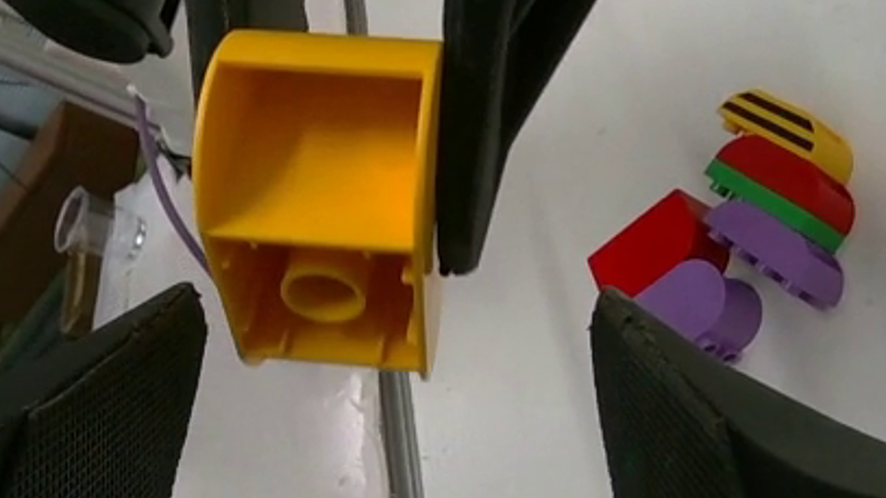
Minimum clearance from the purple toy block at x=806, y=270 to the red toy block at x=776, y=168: 1 cm
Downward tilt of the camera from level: 36°
